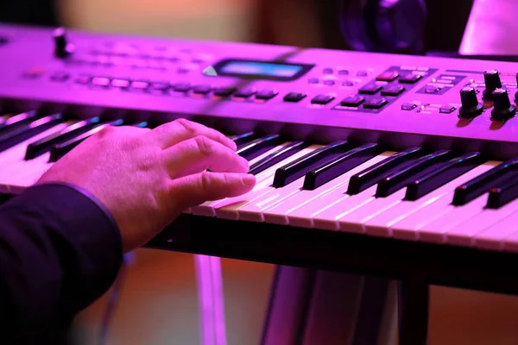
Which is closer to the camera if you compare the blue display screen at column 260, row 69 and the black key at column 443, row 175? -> the black key
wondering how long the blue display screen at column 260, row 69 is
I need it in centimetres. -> 8.3 cm
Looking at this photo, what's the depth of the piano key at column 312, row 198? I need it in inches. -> 37.7 in
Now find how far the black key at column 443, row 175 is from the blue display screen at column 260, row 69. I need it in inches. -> 12.2 in
